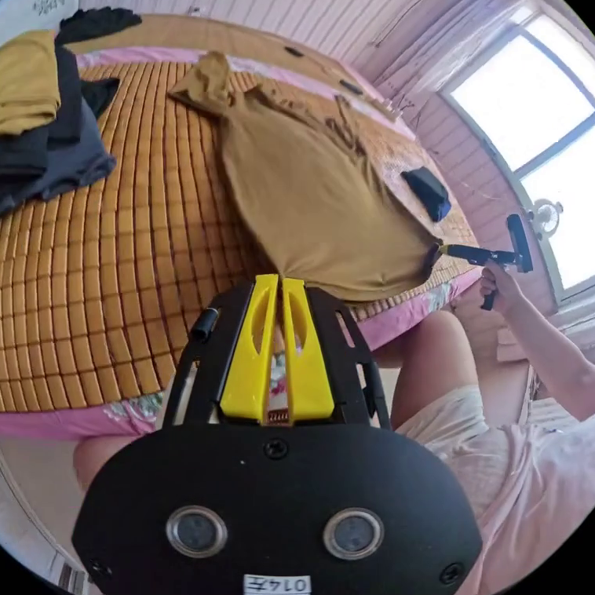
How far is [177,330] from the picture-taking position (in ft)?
0.704

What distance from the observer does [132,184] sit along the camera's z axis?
22.1 centimetres

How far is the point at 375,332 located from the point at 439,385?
6.06 inches

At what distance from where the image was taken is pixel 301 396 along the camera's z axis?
0.067 metres

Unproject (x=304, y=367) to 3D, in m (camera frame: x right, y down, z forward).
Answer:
(0.002, 0.025, 0.076)

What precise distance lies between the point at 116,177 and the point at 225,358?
0.321 metres

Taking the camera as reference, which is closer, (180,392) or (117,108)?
(180,392)

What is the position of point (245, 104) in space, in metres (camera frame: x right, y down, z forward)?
(-0.115, -0.438, 0.370)

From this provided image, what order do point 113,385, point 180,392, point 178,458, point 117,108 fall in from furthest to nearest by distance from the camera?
point 117,108, point 113,385, point 180,392, point 178,458

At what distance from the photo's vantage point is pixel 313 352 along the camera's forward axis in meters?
0.081

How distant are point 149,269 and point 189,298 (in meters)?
0.058

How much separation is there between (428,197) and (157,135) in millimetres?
751

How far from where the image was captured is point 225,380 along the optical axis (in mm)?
69

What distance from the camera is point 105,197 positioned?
7.80 inches

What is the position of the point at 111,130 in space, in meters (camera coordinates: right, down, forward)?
(-0.308, -0.269, 0.213)

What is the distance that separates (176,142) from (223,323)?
361 mm

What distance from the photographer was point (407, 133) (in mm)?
882

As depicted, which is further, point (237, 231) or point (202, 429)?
point (237, 231)

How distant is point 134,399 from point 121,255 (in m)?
0.159

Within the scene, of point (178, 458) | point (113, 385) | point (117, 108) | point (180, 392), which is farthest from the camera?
point (117, 108)

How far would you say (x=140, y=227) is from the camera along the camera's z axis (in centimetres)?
21.7

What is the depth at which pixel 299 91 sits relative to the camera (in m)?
0.519

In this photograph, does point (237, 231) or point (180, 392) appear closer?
point (180, 392)
